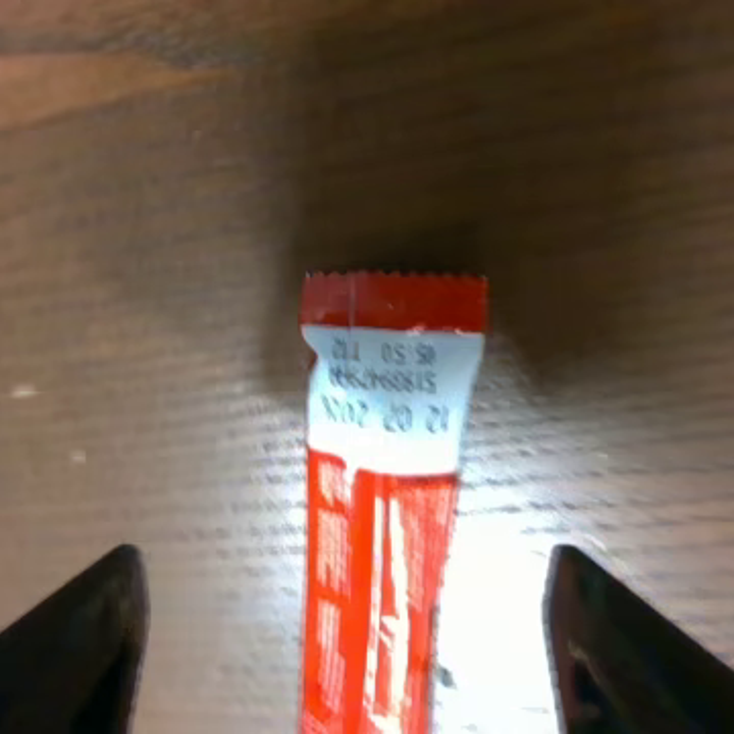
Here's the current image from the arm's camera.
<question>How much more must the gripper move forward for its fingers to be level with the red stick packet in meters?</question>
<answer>0.031 meters</answer>
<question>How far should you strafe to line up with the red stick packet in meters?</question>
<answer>right by 0.009 meters</answer>
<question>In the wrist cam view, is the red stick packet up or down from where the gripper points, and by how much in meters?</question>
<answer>up by 0.031 meters</answer>
